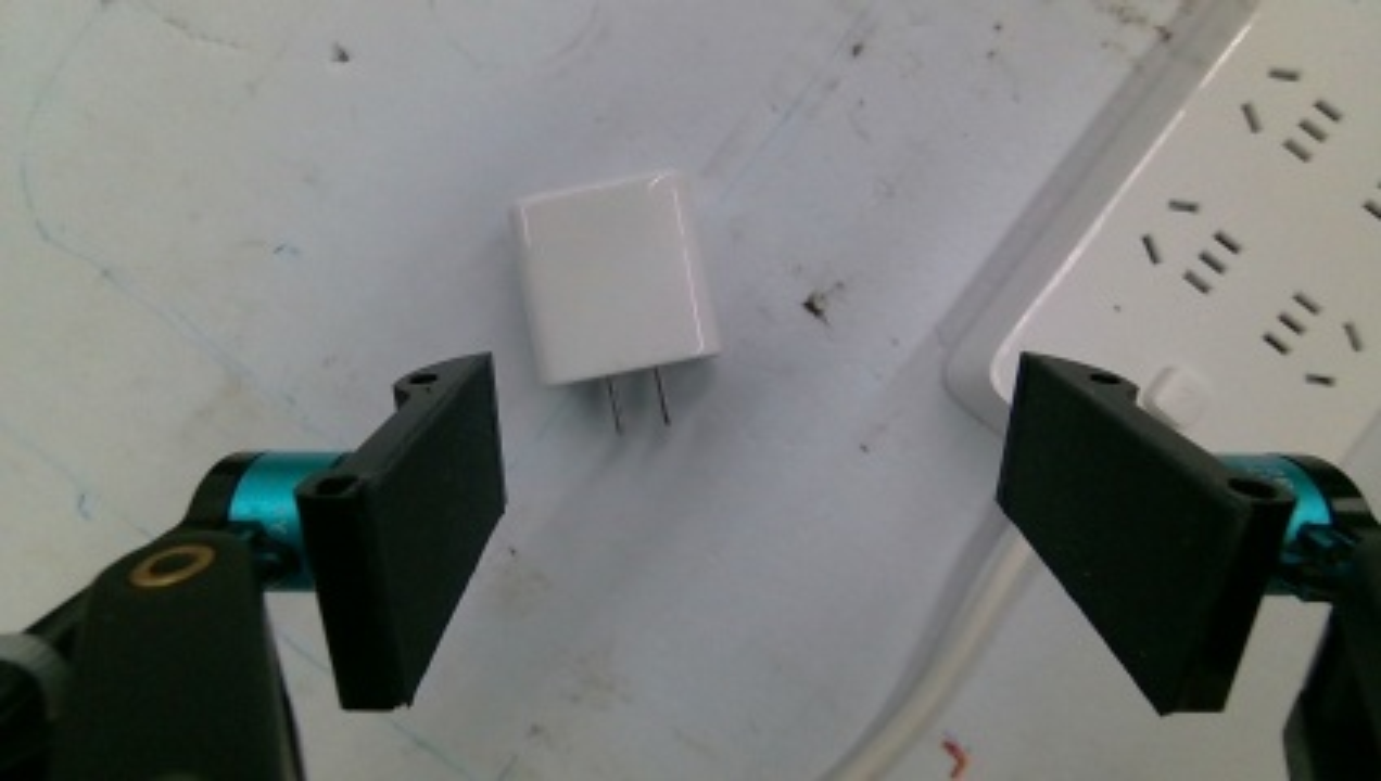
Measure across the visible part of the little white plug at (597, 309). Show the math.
Actual size ≈ 4.4 cm
Edges: (532, 322), (705, 290)
Size in the image = sqrt((705 - 532)^2 + (322 - 290)^2) = 176 px
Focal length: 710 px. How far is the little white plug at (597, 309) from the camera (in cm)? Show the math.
Distance = focal length * actual size / size in the image = 710 * 4.4 / 176 = 17.8 cm
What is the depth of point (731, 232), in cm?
20.3
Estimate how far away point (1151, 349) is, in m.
0.175
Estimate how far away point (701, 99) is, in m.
0.204
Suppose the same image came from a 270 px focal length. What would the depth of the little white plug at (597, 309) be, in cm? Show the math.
Distance = focal length * actual size / size in the image = 270 * 4.4 / 176 = 6.8 cm
